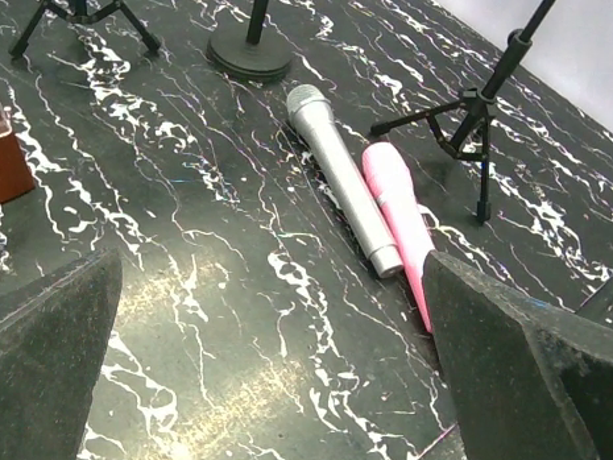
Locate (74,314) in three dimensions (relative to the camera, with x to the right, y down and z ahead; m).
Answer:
(-0.053, 0.019, 0.115)

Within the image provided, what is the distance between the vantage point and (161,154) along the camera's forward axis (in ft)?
1.670

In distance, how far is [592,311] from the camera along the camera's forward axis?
1.772 ft

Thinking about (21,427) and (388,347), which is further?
(388,347)

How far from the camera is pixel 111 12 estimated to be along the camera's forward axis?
569 mm

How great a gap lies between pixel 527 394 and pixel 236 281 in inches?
14.43

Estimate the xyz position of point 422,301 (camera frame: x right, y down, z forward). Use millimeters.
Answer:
(101, 62, 464)

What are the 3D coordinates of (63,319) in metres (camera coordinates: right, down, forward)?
(-0.052, 0.019, 0.109)

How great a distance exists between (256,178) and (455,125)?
0.966 feet

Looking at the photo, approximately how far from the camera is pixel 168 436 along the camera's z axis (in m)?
0.358

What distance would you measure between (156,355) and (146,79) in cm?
32.9

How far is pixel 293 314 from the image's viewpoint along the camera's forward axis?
17.39 inches

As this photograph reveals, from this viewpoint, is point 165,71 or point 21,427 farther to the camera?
point 165,71

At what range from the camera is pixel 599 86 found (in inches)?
30.22

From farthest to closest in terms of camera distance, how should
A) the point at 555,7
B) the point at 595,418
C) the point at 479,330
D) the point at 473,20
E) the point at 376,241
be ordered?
the point at 473,20
the point at 555,7
the point at 376,241
the point at 479,330
the point at 595,418

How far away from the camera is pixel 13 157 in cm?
41.0

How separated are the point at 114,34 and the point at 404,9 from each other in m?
0.474

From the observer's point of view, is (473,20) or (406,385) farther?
(473,20)

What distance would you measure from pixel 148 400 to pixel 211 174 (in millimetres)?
227

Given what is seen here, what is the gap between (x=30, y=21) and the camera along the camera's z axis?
1.730 feet

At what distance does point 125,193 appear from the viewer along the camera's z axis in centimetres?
47.0

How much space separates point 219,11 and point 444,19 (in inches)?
15.25

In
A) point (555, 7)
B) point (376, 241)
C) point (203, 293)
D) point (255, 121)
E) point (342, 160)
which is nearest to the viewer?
point (203, 293)
